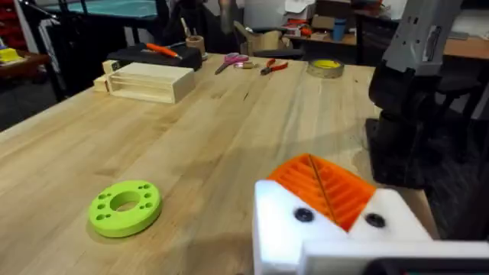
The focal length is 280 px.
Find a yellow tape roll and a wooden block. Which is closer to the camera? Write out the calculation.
Yellow tape roll: at (323, 68), depth ≈ 79.8 cm
Wooden block: at (150, 82), depth ≈ 66.3 cm
Depths: 66.3 < 79.8
Answer: wooden block
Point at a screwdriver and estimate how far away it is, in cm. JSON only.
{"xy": [158, 49], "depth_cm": 80.9}
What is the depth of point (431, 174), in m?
1.576
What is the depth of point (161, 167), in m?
0.454
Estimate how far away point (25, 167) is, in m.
0.454
